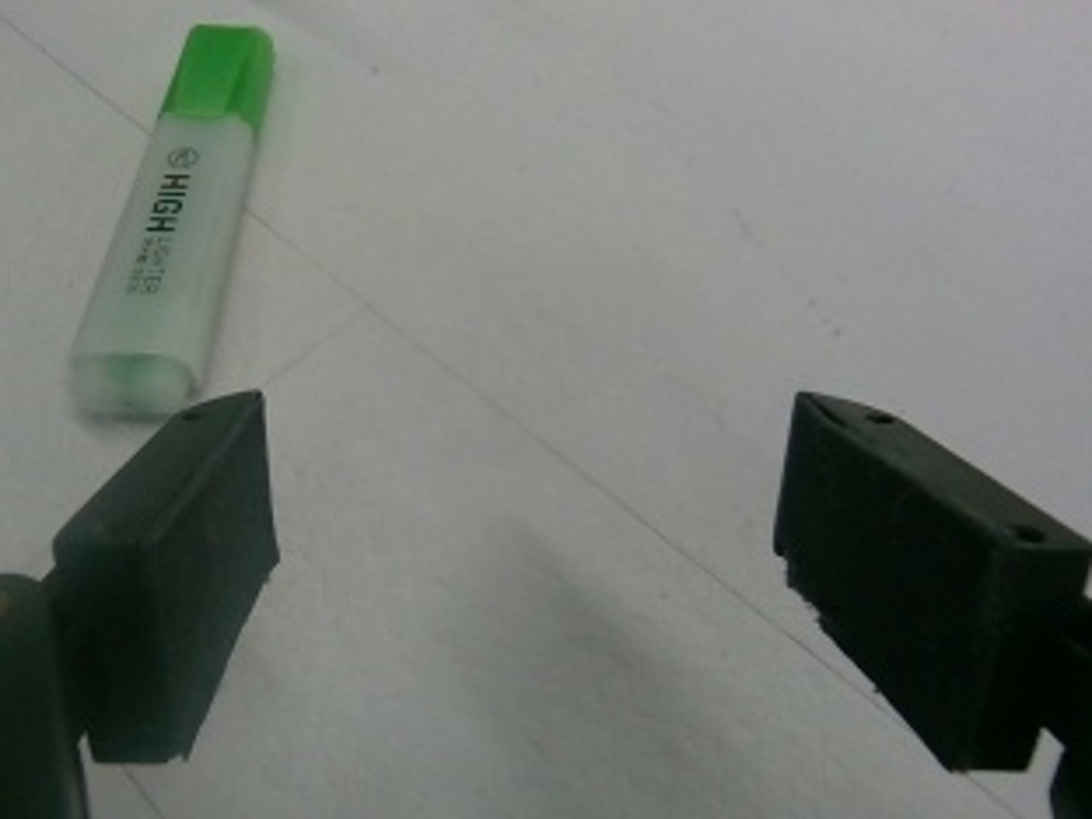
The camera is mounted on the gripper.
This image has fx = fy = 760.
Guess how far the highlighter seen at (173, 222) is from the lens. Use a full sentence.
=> Relative to the camera, the highlighter seen at (173, 222) sits at a depth of 16.6 centimetres.
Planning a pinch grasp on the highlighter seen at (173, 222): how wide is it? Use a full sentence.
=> The estimated width of the highlighter seen at (173, 222) is 2.5 centimetres.
